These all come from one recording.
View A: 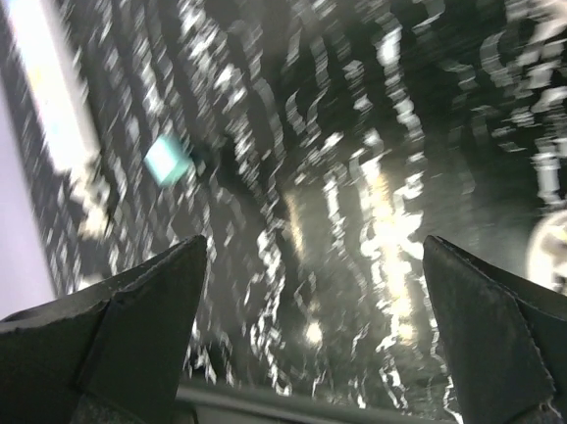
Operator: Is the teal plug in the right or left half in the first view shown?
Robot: Left
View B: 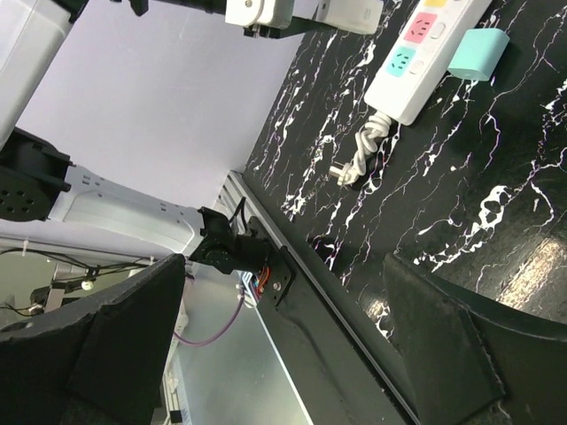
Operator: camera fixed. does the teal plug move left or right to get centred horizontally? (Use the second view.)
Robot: Left
